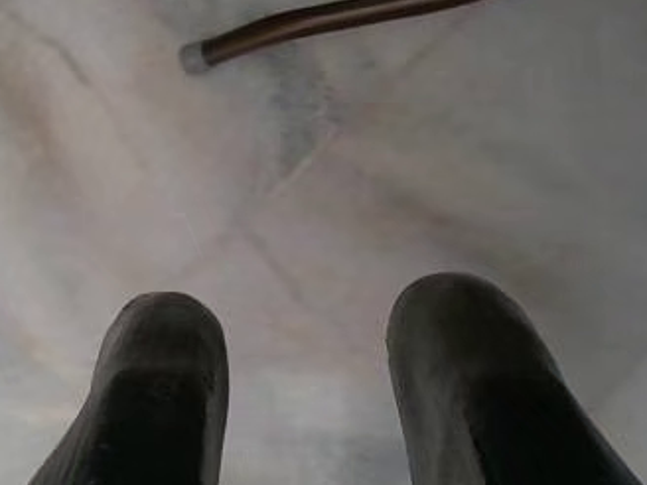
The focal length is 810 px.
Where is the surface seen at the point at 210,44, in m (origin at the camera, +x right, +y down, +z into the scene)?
(-0.094, -0.163, 0.664)

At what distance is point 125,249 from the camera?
65.5 centimetres

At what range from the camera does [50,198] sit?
65.3 cm

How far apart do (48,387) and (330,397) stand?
23.1cm

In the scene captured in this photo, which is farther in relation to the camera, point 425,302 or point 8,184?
point 8,184

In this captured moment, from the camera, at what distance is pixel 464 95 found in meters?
0.735

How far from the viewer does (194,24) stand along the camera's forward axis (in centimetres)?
70.0

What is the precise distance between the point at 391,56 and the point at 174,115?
19.9 centimetres

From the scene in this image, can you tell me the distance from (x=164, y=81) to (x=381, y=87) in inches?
7.45

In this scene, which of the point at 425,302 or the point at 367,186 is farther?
the point at 367,186

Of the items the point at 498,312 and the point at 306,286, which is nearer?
the point at 498,312

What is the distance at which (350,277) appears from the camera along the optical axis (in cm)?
68.3

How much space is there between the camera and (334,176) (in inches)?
27.42

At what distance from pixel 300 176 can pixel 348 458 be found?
24.0 centimetres

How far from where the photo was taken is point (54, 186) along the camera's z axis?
2.149 ft

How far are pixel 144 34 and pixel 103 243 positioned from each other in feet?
0.611

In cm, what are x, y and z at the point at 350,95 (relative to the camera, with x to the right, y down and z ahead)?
(2.2, -12.7, 71.2)

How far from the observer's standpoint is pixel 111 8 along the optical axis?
2.266ft

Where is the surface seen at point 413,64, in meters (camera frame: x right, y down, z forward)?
(0.078, -0.157, 0.729)

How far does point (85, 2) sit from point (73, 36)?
32 millimetres

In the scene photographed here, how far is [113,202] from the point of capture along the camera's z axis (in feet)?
2.168
